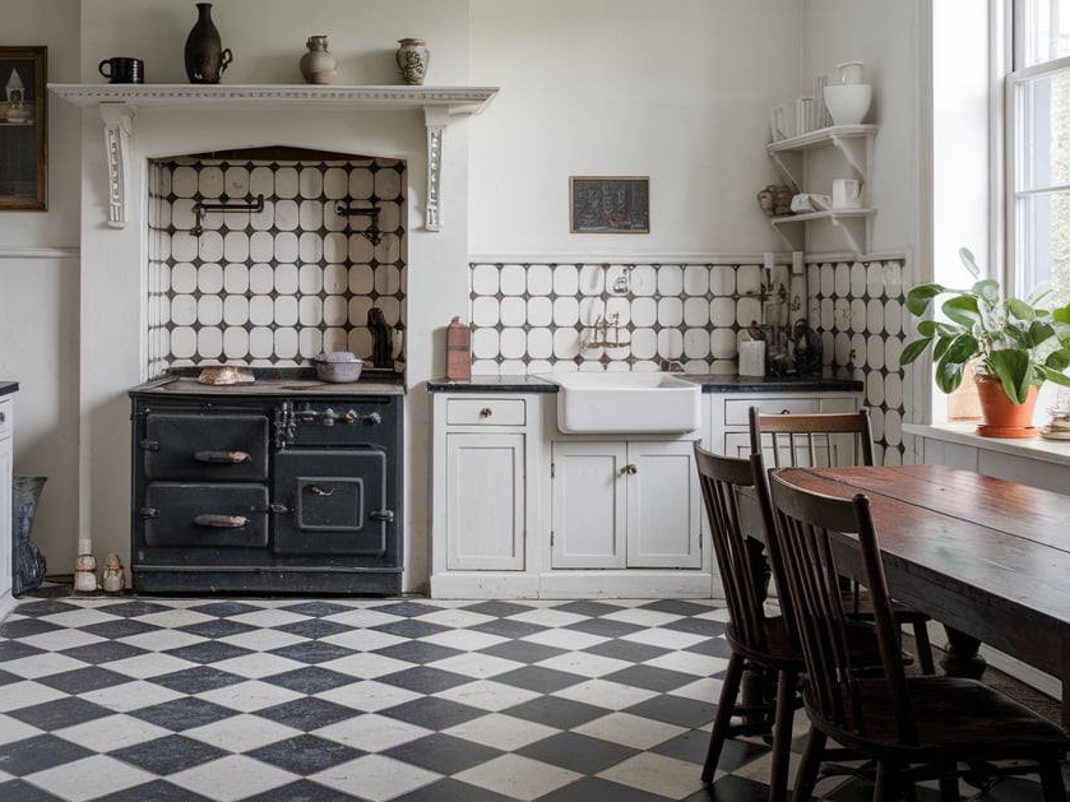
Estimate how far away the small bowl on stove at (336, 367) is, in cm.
528.9
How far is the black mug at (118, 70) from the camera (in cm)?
504.3
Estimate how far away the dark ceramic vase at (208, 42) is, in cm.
505.1
